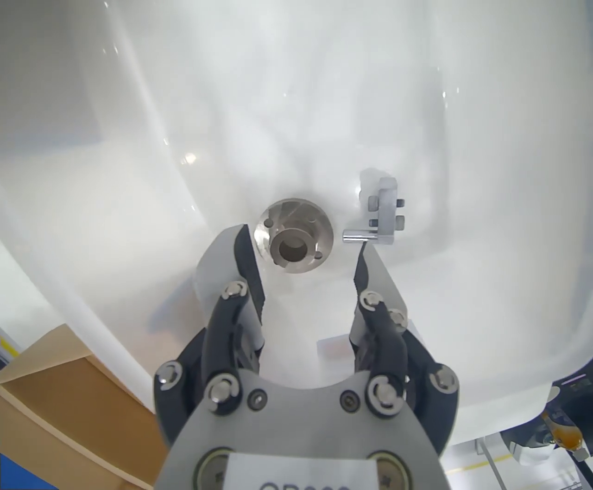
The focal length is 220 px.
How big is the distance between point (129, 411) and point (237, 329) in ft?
1.00

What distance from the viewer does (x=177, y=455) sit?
5.0cm

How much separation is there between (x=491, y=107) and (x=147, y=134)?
0.21 metres

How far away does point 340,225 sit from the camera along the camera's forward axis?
160 millimetres

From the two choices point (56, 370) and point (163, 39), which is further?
point (56, 370)

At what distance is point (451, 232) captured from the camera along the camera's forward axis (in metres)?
0.16

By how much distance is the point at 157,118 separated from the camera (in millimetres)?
132

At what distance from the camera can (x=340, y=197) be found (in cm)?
15.2

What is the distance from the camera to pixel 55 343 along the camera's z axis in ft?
0.61

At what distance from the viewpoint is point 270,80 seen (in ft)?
0.41

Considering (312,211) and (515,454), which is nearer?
(312,211)

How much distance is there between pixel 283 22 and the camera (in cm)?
11.2

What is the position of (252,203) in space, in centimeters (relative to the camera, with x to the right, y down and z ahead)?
(-2.9, -3.0, 15.4)

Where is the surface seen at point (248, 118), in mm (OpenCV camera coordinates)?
(-27, -78, 132)

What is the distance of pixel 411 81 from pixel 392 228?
87mm

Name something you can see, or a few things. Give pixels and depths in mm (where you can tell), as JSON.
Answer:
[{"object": "bracket", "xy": [386, 214], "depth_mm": 147}, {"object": "round flange", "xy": [297, 234], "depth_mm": 149}, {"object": "clear tray", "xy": [278, 92]}]

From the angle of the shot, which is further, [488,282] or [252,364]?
[488,282]

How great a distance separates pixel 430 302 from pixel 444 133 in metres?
0.13
